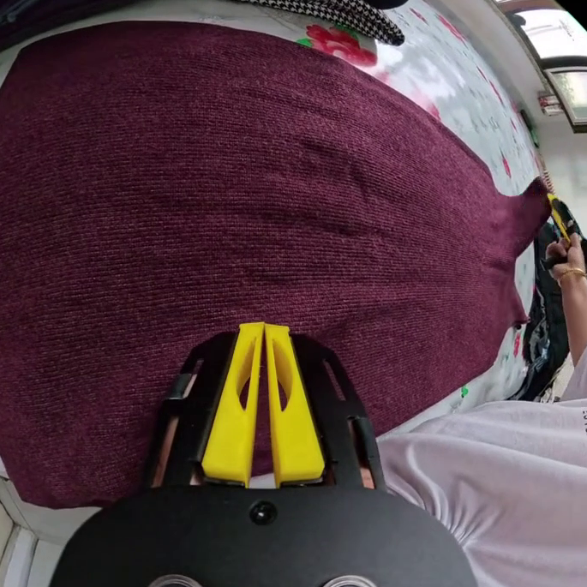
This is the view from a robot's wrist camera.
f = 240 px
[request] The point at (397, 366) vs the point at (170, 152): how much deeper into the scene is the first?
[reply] 11.2 cm
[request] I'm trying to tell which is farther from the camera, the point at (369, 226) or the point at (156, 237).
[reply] The point at (369, 226)
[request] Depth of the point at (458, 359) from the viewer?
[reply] 36.3 cm
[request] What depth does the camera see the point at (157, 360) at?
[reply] 16.1 cm
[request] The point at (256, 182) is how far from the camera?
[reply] 20.2 cm
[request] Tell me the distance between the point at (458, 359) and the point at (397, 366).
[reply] 18.2 cm
